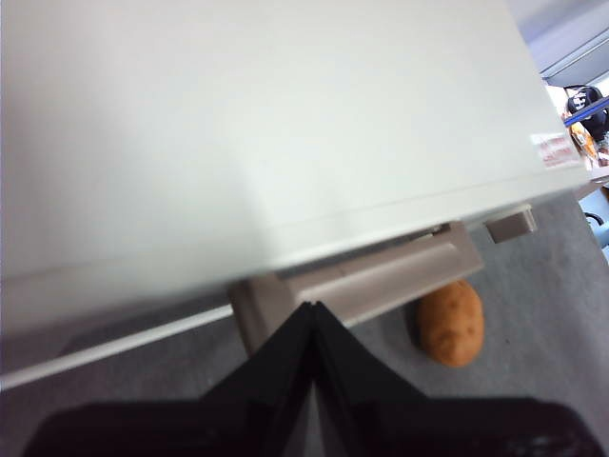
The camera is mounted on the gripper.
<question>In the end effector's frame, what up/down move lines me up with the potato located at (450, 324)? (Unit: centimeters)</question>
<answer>15.3 down</answer>
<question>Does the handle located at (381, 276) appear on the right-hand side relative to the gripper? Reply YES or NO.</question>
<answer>YES.</answer>
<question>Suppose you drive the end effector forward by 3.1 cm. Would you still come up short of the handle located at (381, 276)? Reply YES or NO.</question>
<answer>YES.</answer>
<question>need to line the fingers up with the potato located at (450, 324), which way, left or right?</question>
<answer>right</answer>
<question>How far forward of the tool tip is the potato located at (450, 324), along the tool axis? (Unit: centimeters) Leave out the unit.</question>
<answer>24.2</answer>
